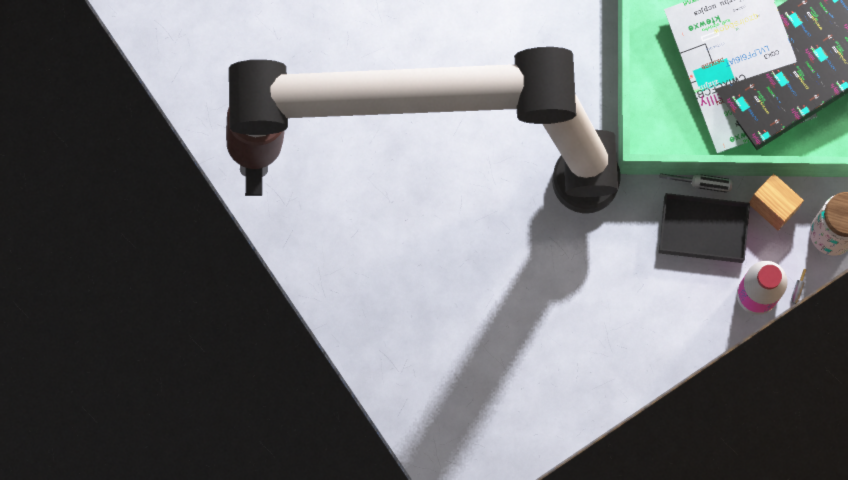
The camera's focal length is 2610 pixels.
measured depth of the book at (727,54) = 3.45m.
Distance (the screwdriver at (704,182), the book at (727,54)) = 0.17m.
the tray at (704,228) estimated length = 0.11m.
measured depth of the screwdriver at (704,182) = 3.44m.
